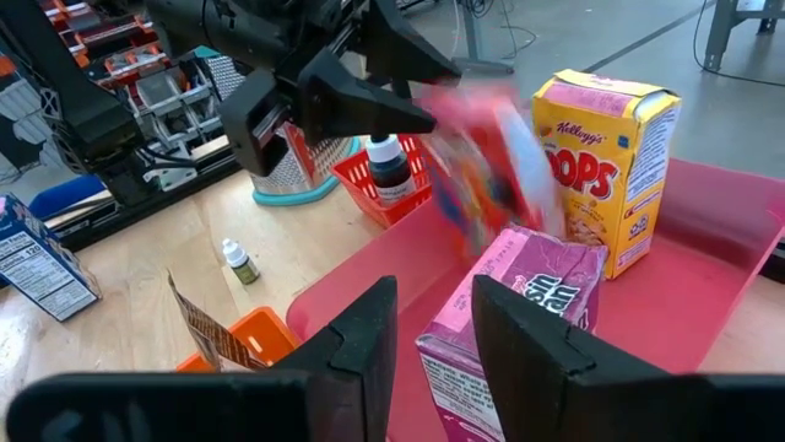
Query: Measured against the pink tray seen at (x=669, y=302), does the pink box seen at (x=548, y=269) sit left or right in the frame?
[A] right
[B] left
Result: [B] left
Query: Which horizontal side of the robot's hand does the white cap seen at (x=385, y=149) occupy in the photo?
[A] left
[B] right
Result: [A] left
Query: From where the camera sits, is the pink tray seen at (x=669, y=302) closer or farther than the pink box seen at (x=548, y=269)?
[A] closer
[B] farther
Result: [B] farther
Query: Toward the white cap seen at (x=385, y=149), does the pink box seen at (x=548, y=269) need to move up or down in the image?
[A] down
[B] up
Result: [B] up
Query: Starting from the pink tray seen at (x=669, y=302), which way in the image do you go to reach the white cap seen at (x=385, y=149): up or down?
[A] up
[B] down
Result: [A] up
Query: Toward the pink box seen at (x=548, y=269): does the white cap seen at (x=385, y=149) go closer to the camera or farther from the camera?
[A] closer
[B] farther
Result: [A] closer
